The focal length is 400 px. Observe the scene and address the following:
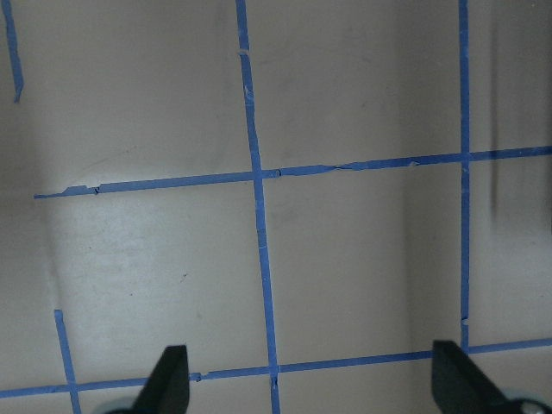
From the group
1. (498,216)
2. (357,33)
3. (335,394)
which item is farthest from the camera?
(335,394)

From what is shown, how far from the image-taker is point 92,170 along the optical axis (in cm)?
44.5

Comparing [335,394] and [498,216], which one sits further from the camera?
[335,394]

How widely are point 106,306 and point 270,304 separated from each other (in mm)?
193

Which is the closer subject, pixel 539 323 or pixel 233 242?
pixel 233 242

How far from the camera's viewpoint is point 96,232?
45.7 cm

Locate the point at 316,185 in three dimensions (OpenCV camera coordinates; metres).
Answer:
(0.044, -0.024, 0.456)

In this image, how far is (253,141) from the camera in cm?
44.6

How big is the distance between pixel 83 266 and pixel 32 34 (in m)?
0.257

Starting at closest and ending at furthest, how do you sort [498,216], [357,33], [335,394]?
[357,33]
[498,216]
[335,394]

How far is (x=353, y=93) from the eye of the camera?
0.440 metres

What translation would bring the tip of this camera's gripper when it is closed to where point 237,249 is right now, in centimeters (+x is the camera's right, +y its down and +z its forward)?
(-5.8, -0.8, 30.5)

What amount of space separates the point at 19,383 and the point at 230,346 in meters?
0.262

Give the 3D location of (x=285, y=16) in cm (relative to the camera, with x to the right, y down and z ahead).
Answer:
(0.9, -20.2, 42.5)

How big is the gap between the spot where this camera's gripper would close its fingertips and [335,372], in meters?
0.370

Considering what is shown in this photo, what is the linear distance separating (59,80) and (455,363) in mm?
457

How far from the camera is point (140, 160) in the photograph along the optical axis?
1.460ft

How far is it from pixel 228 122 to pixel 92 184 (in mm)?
166

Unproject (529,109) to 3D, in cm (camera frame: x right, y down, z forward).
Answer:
(28.3, -10.9, 44.9)

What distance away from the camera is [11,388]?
48.5 cm

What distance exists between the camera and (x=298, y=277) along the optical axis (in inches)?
18.64

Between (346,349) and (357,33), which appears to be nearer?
(357,33)

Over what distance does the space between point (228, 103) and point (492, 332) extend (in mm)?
420

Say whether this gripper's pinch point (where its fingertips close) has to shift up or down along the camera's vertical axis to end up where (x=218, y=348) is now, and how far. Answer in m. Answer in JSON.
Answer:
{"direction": "down", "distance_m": 0.114}

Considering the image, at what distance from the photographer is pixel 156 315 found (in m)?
0.476

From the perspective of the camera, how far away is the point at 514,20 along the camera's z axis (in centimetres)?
43.3

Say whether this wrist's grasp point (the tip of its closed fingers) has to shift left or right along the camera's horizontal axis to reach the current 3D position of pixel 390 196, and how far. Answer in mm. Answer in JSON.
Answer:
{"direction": "right", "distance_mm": 117}
